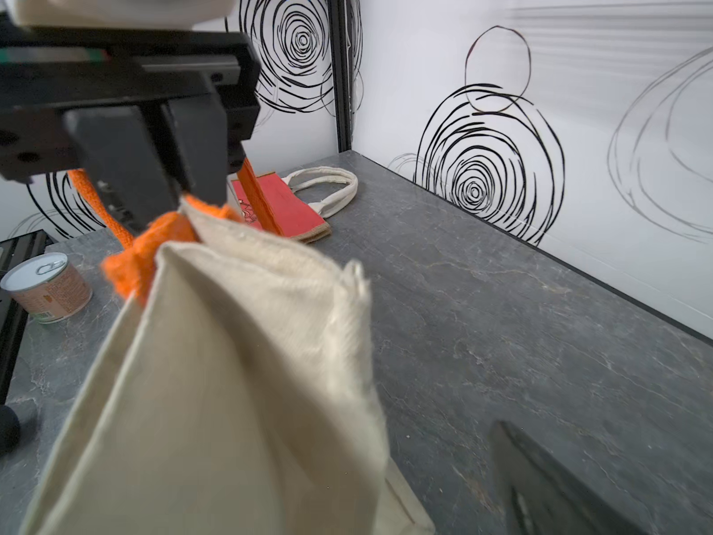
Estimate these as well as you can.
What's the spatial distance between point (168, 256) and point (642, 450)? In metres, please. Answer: It comes to 0.400 m.
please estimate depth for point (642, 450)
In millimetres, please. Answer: Its depth is about 280 mm.
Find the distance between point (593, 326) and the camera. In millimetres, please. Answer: Its depth is about 380 mm.
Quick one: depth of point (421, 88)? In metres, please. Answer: Point (421, 88) sits about 0.629 m away.
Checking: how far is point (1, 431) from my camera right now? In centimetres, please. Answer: Roughly 27.9 cm.
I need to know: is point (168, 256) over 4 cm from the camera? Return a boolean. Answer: True
